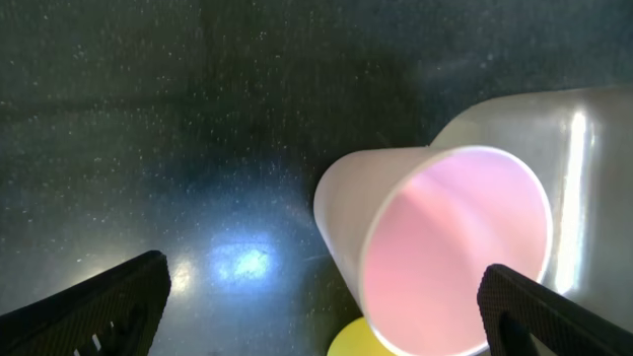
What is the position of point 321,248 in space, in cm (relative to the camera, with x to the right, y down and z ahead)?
(0.2, 4.0, 18.4)

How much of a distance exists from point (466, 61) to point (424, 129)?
48mm

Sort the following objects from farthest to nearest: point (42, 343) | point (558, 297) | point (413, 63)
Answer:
1. point (413, 63)
2. point (558, 297)
3. point (42, 343)

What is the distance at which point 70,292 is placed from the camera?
69 mm

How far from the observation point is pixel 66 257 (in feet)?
0.457

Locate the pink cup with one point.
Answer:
(445, 248)

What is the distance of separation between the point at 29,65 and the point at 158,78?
0.151 ft

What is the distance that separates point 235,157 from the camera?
0.523 feet

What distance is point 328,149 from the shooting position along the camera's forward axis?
0.176 metres

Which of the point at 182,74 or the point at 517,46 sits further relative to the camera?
the point at 517,46

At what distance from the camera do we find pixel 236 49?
0.152m

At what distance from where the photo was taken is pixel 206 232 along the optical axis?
160mm

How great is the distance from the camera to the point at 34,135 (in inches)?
5.04

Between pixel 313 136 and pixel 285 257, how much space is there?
6.6cm

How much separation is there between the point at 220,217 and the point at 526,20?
0.222 metres

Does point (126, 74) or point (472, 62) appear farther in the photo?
point (472, 62)

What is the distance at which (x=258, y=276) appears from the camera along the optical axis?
0.568 ft

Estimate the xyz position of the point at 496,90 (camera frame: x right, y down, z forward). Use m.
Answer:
(0.114, -0.055, 0.210)
